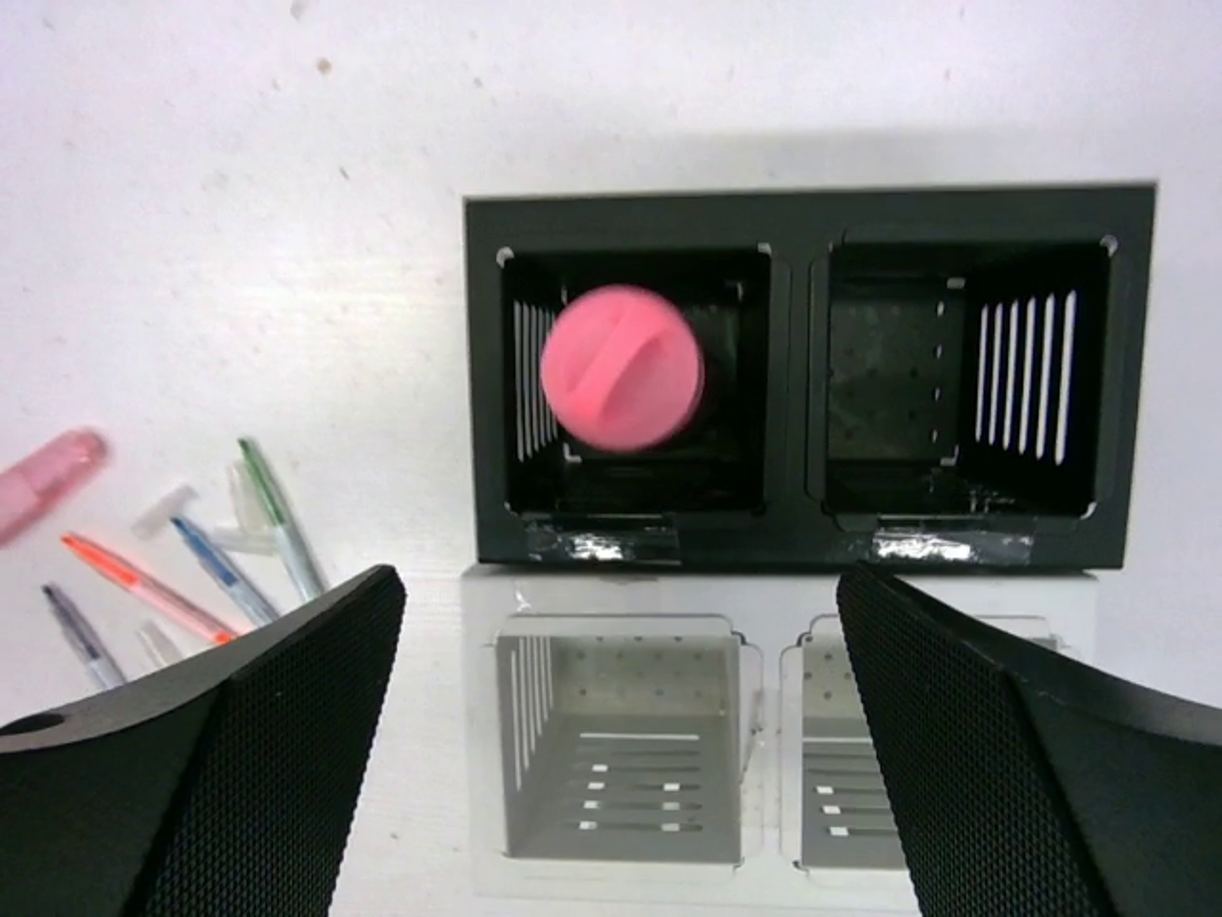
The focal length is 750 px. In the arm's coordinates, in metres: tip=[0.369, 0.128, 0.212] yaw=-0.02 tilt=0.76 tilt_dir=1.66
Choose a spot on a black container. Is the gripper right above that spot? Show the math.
Black container: at (804, 239)
Spot straight below the gripper: (647, 499)
Error right in the picture ≈ 0.044 m
Error up in the picture ≈ 0.073 m
Picture right, in the arm's axes = (cos(yaw), sin(yaw)) = (cos(-0.02), sin(-0.02)) = (1.000, -0.020)
Picture up, in the arm's axes = (-sin(yaw), cos(yaw)) = (0.020, 1.000)
Move = error right * picture right + error up * picture up = 0.044 * (1.000, -0.020) + 0.073 * (0.020, 1.000) = (0.045, 0.072) m
Target = tip + move = (0.369, 0.128) + (0.045, 0.072) = (0.414, 0.200) m
Distance to move = sqrt(0.045^2 + 0.072^2) = 0.085 m
Lined up (within 0.02 m)? 0.085 >= 0.02, so no
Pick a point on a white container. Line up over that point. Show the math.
White container: at (764, 612)
Spot straight below the gripper: (647, 499)
Error right in the picture ≈ 0.036 m
Error up in the picture ≈ -0.032 m
Picture right, in the arm's axes = (cos(yaw), sin(yaw)) = (cos(-0.02), sin(-0.02)) = (1.000, -0.020)
Picture up, in the arm's axes = (-sin(yaw), cos(yaw)) = (0.020, 1.000)
Move = error right * picture right + error up * picture up = 0.036 * (1.000, -0.020) + (-0.032) * (0.020, 1.000) = (0.035, -0.033) m
Target = tip + move = (0.369, 0.128) + (0.035, -0.033) = (0.404, 0.095) m
Distance to move = sqrt(0.035^2 + (-0.033)^2) = 0.048 m
Lined up already (within 0.02 m)? 0.048 >= 0.02, so no
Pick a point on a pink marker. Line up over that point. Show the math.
Pink marker: at (42, 482)
Spot straight below the gripper: (647, 499)
Error right in the picture ≈ -0.301 m
Error up in the picture ≈ -0.013 m (measured in the arm's xy plane; from this camera angle, the point appears above the landing spot)
Picture right, in the arm's axes = (cos(yaw), sin(yaw)) = (cos(-0.02), sin(-0.02)) = (1.000, -0.020)
Picture up, in the arm's axes = (-sin(yaw), cos(yaw)) = (0.020, 1.000)
Move = error right * picture right + error up * picture up = -0.301 * (1.000, -0.020) + (-0.013) * (0.020, 1.000) = (-0.301, -0.007) m
Target = tip + move = (0.369, 0.128) + (-0.301, -0.007) = (0.068, 0.121) m
Distance to move = sqrt((-0.301)^2 + (-0.007)^2) = 0.301 m
Lined up already (within 0.02 m)? 0.301 >= 0.02, so no
